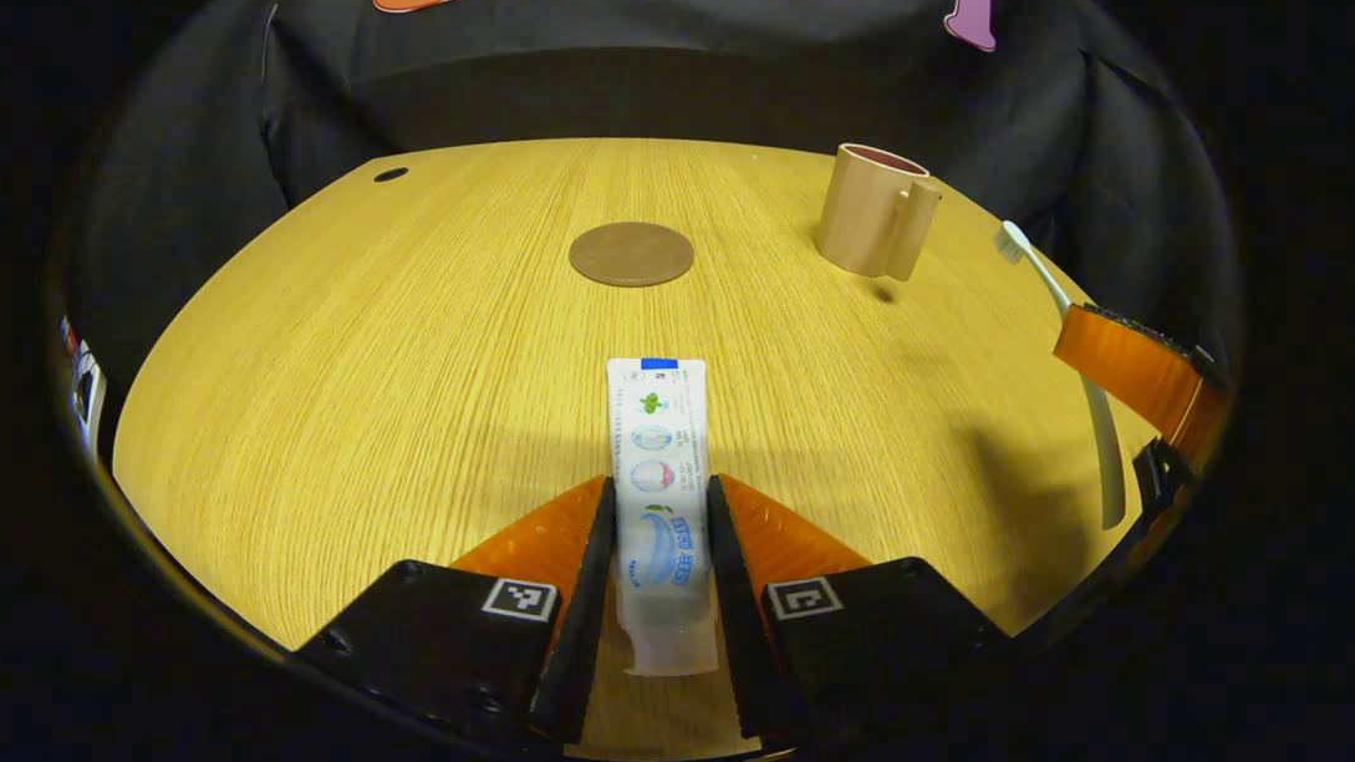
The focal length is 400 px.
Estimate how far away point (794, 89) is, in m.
0.48
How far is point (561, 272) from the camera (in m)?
0.28
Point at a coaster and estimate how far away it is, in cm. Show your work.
Position in the image: (631, 254)
Edges: (569, 254), (693, 254)
Size in pixels = 693 − 569 = 124 px
Actual size ≈ 9.4 cm
Depth = focal length × actual size / size in pixels = 400 × 9.4 / 124 = 30.3 cm
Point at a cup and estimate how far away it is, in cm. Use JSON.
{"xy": [875, 211], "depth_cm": 24.9}
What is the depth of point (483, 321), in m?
0.23
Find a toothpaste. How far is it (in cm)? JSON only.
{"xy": [658, 489], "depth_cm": 12.8}
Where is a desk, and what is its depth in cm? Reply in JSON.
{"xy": [396, 365], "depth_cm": 19.6}
